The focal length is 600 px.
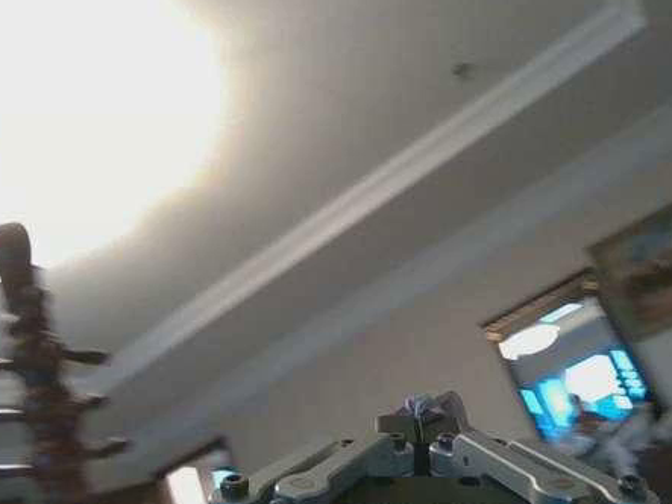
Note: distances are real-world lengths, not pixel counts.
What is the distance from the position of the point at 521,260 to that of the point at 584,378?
0.814m

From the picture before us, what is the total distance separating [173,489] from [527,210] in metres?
3.768

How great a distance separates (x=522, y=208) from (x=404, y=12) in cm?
181.4

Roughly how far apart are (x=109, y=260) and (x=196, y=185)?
64.3 cm

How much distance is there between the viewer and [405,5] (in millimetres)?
2165

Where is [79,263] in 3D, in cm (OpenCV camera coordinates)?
(-120.3, 5.8, 289.5)

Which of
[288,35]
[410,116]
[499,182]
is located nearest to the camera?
[288,35]

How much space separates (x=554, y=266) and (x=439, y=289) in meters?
0.769

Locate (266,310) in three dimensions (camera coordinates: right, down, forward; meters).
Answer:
(-0.439, 0.378, 3.829)

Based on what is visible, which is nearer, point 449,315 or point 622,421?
point 622,421

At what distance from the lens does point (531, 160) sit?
10.738 ft

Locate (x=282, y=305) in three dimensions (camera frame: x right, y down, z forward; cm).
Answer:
(-33.5, 35.1, 385.4)

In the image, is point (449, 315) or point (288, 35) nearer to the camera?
point (288, 35)

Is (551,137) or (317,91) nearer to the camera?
(317,91)

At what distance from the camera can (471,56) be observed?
8.328 ft

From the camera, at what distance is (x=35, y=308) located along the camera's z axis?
1.040m

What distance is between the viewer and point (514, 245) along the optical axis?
144.48 inches

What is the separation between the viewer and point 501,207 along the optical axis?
143.47 inches

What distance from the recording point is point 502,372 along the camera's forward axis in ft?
11.727

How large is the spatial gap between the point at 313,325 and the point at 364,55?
7.805 ft

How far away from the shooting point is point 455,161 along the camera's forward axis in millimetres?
2990

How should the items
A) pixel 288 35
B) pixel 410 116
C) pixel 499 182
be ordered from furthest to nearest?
pixel 499 182 → pixel 410 116 → pixel 288 35

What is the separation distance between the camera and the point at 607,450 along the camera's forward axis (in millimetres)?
2739
